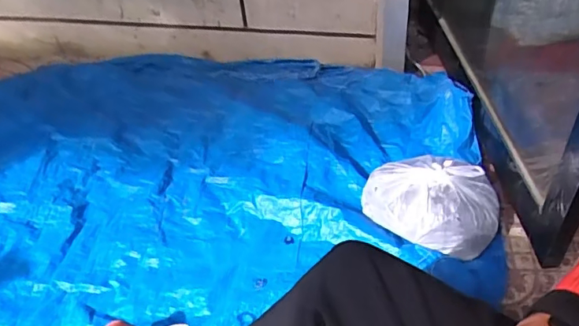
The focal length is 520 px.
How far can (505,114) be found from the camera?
4.022 ft

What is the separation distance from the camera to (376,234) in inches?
39.91

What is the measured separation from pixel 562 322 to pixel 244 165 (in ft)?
3.16

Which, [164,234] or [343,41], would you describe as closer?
[164,234]

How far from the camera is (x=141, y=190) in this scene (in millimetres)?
1178

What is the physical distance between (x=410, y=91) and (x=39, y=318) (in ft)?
3.08

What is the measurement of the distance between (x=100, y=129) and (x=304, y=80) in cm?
51.2

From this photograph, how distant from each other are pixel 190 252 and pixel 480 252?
0.57m

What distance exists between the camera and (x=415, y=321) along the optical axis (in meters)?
0.52

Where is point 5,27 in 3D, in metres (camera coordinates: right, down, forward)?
(-0.697, -0.336, 1.506)

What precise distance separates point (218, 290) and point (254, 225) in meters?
0.17

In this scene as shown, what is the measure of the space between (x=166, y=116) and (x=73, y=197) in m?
0.30

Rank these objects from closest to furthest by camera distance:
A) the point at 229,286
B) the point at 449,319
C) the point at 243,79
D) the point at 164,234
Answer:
the point at 449,319
the point at 229,286
the point at 164,234
the point at 243,79

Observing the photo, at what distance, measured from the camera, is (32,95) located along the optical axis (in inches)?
51.86

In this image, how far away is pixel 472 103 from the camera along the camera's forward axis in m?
1.19

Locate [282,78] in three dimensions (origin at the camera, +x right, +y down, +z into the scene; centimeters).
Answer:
(-0.8, -22.4, 144.2)

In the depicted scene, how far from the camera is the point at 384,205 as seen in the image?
1.03 m

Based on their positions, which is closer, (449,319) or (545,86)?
(449,319)

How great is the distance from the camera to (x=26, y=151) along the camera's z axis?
1.25 meters

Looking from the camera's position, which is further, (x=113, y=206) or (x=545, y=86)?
(x=545, y=86)

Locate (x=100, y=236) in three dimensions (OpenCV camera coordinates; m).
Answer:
(-0.362, 0.149, 1.104)

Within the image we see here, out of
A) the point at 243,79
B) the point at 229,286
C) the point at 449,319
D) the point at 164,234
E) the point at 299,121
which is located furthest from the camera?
the point at 243,79

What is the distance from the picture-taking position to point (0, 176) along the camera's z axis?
121.6 centimetres
